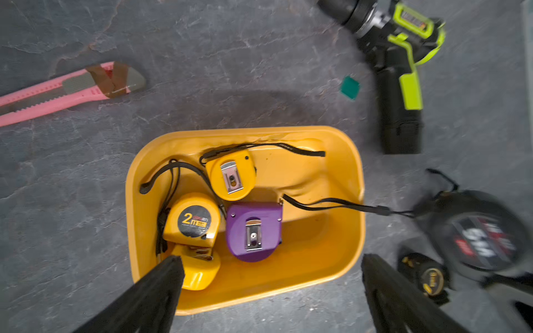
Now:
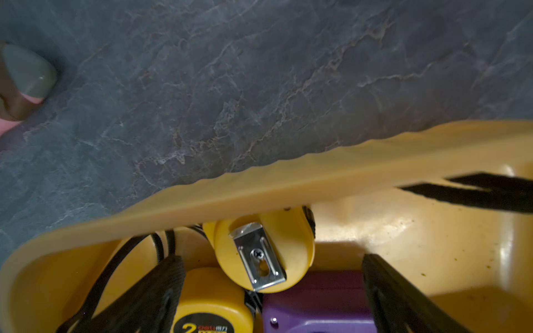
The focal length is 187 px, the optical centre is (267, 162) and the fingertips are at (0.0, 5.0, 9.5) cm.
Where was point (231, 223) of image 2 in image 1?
[222, 162]
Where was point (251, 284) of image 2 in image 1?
[226, 191]
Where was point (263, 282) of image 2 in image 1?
[233, 189]
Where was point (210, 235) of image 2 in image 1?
[209, 169]
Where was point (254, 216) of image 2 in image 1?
[233, 160]
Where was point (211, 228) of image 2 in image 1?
[211, 164]
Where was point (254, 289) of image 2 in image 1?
[227, 194]
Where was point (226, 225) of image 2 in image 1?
[219, 163]
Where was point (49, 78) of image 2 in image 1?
[141, 85]
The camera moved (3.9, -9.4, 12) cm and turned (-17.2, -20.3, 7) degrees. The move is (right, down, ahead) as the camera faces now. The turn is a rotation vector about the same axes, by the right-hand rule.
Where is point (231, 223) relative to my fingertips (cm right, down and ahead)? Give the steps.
In image 1: (222, 162)
Lens distortion: small
Without the rotation = (222, 162) rotated by (17.2, 20.3, -7) degrees = (286, 106)
Shift in y = 106 - 223 = -117 px
Pixels from centre = 106 - 162 = -56 px
Depth = (focal length × move down - pixels from centre × move ahead) / shift = (187 × (-9.4) - (-56) × 12) / (-117) = (-1757.8 - (-672)) / (-117) = -1085.8 / (-117) = 9.3 cm
Right of the camera ≈ -1.8 cm
Down from the camera ≈ 2.8 cm
From the fingertips = (right, down, depth) - fingertips = (-1.8, 2.8, 9.3) - (0.0, 5.0, 9.5) = (-1.8, -2.2, -0.2) cm
Between the fingers? no
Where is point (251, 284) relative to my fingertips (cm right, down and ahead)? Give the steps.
In image 1: (226, 191)
Lens distortion: small
Without the rotation = (226, 191) rotated by (17.2, 20.3, -7) degrees = (294, 135)
Shift in y = 135 - 284 = -149 px
Pixels from centre = 135 - 162 = -27 px
Depth = (focal length × move down - pixels from centre × move ahead) / shift = (187 × (-9.4) - (-27) × 12) / (-149) = (-1757.8 - (-324)) / (-149) = -1433.8 / (-149) = 9.6 cm
Right of the camera ≈ -0.8 cm
Down from the camera ≈ 5.9 cm
From the fingertips = (right, down, depth) - fingertips = (-0.8, 5.9, 9.6) - (0.0, 5.0, 9.5) = (-0.8, 0.9, 0.1) cm
Between the fingers? yes
